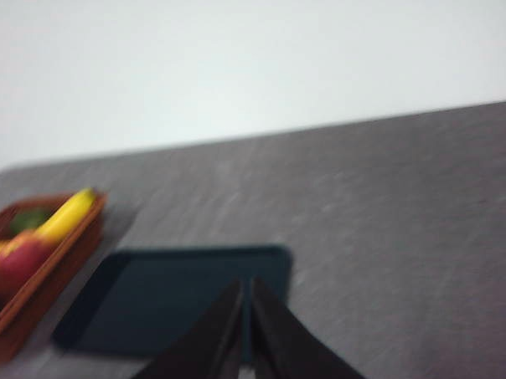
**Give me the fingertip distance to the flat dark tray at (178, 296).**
34.5 centimeters

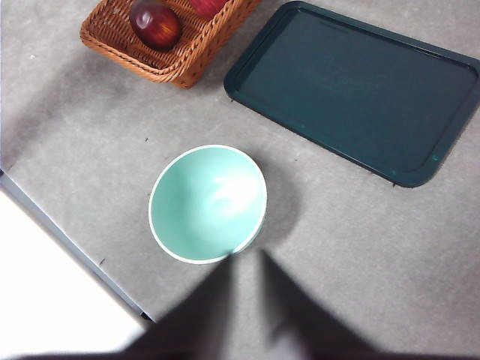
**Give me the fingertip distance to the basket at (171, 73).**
31.7 centimeters

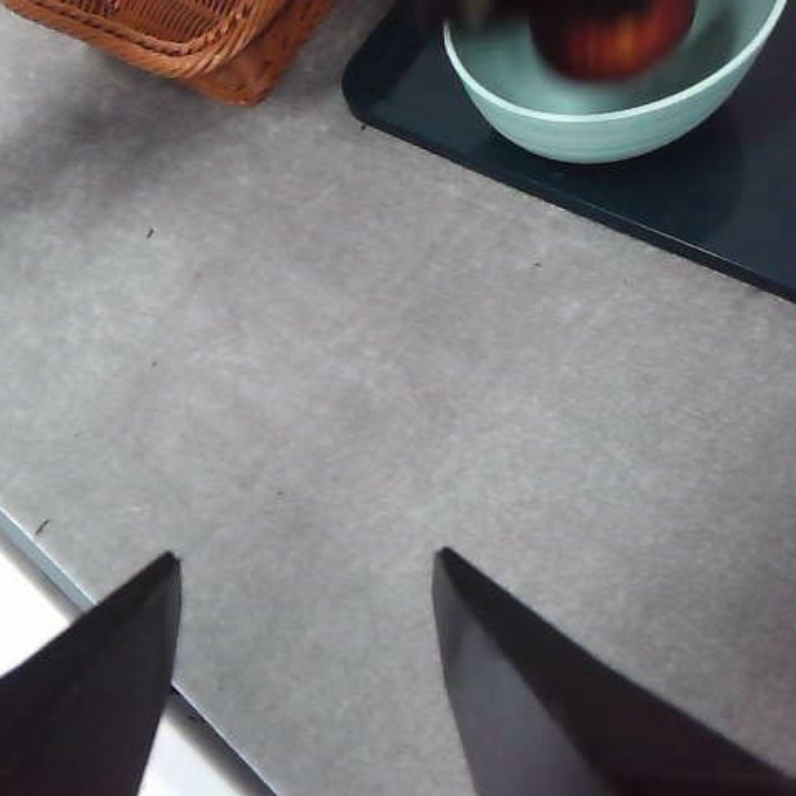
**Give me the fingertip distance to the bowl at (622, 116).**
22.1 centimeters

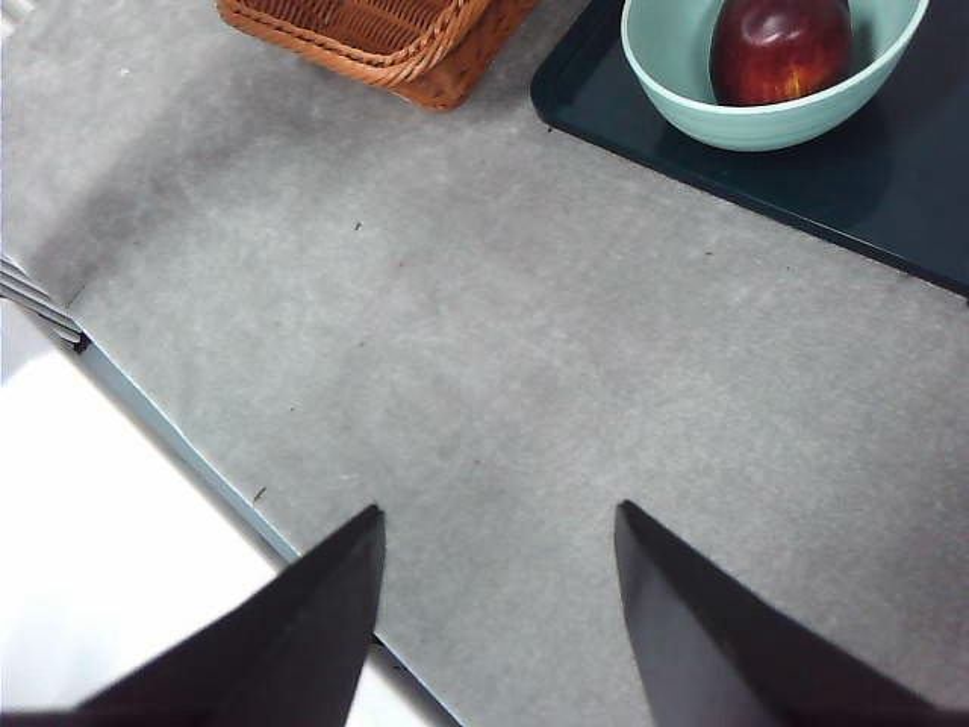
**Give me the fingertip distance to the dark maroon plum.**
25.0 centimeters

